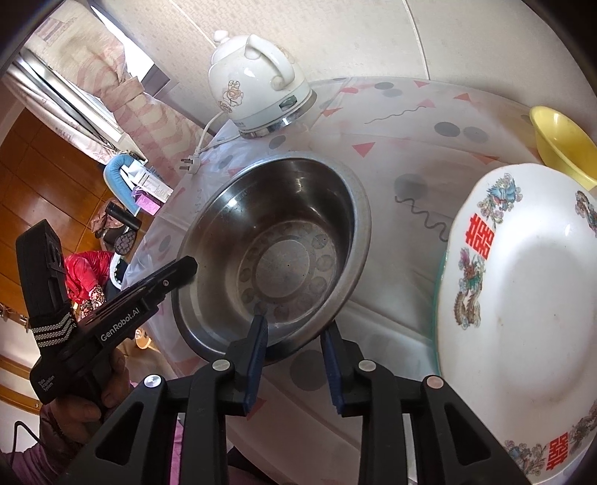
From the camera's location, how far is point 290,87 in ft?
0.884

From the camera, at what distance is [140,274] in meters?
0.335

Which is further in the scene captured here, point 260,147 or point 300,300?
point 260,147

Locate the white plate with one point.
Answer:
(530,321)

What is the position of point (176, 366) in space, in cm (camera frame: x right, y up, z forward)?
(-13.2, -11.8, 21.3)

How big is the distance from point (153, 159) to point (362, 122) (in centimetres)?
55.5

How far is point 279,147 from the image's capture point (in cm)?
29.1

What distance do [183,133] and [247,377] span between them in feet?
2.047

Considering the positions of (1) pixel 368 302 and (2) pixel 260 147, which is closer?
(1) pixel 368 302

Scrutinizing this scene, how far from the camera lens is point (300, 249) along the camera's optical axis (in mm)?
194

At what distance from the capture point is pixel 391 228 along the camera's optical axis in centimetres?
17.1

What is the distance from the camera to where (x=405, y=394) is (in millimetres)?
64

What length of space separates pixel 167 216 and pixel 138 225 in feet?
2.708

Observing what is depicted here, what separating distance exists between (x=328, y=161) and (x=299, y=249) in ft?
0.252

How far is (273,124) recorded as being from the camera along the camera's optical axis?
313 mm

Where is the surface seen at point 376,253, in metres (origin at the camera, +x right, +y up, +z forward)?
(0.063, 0.005, 0.169)

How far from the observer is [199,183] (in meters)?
0.362

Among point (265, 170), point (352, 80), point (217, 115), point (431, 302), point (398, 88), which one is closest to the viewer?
point (431, 302)
